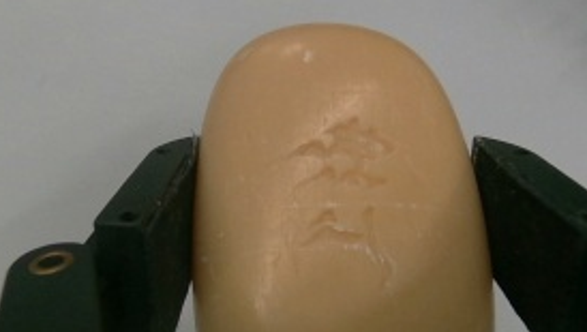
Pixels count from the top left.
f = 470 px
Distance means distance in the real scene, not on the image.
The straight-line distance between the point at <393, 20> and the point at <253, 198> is 196 millimetres.
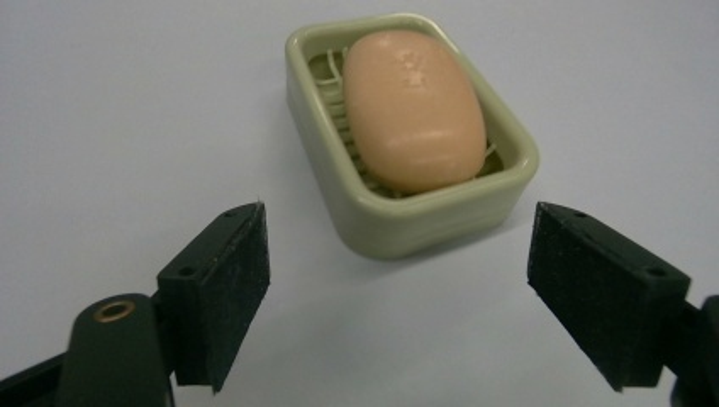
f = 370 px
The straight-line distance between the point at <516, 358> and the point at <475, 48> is 200 millimetres.
